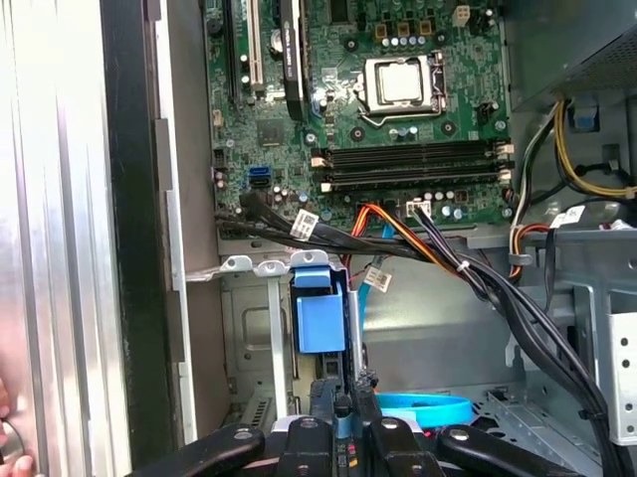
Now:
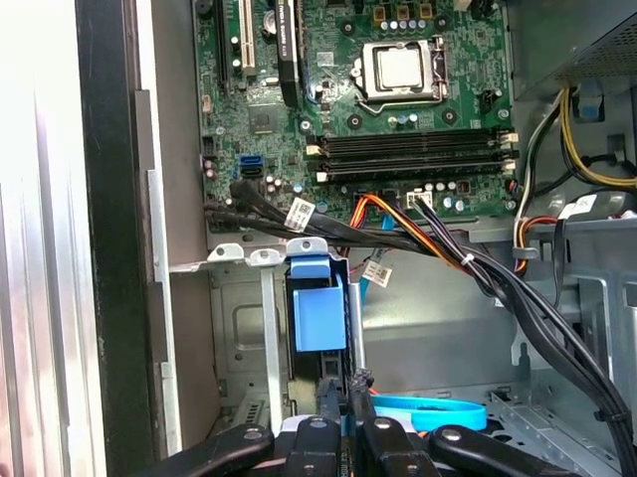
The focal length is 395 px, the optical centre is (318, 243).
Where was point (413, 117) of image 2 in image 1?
[413, 129]
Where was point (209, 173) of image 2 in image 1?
[220, 184]
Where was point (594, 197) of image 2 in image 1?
[583, 208]
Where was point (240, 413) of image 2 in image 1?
[249, 410]
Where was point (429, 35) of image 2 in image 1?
[428, 50]
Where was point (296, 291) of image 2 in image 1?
[299, 298]
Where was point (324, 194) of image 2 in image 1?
[329, 203]
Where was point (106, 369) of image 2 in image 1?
[130, 368]
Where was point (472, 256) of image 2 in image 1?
[467, 263]
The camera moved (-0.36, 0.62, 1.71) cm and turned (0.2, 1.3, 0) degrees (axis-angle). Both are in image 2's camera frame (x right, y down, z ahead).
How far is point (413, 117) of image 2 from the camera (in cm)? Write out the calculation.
Match in image 1: (413, 129)
Lens distortion: small
Without the rotation = (413, 129) rotated by (-0.2, -1.3, 0) degrees = (403, 131)
Disparity in y = 131 - 117 = 14 px
Pixels from centre = 131 - 243 = -112 px
Depth = (focal length * move down - pixels from centre * move ahead) / disparity = (395 * 0.62 - (-112) * 1.71) / 14 = (244.9 - (-191.52)) / 14 = 436.42 / 14 = 31.2 cm
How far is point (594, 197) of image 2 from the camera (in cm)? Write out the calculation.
Match in image 1: (583, 208)
Lens distortion: small
Without the rotation = (583, 208) rotated by (-0.2, -1.3, 0) degrees = (570, 210)
Disparity in x = 570 - 594 = -24 px
Pixels from centre = 570 - 318 = 252 px
Depth = (focal length * move right - pixels from centre * move ahead) / disparity = (395 * (-0.36) - 252 * 1.71) / (-24) = (-142.2 - 430.92) / (-24) = -573.12 / (-24) = 23.9 cm
